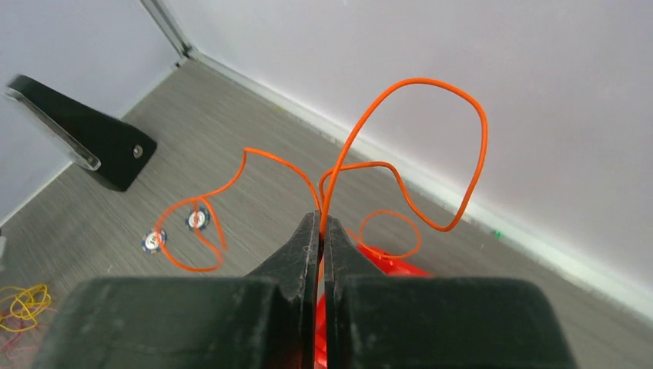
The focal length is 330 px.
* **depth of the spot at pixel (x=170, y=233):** 51.6 centimeters.
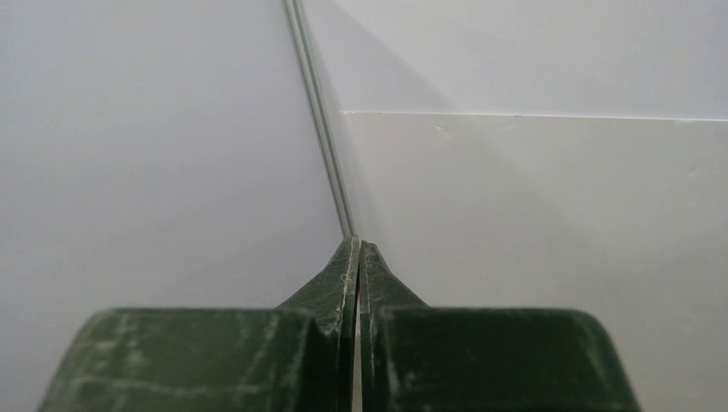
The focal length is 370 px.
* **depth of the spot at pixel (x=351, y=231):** 99.8 centimeters.
